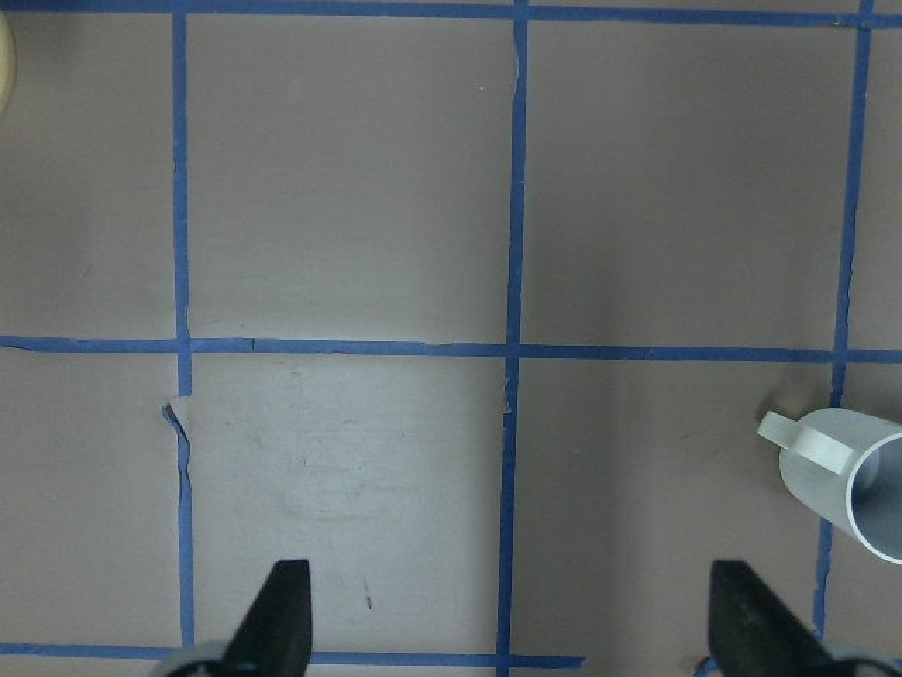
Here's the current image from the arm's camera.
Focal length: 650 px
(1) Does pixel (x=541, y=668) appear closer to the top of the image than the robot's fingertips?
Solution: No.
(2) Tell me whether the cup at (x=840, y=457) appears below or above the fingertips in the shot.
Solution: Above.
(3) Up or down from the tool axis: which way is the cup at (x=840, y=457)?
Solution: Down.
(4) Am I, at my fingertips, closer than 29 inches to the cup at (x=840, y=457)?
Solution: Yes.
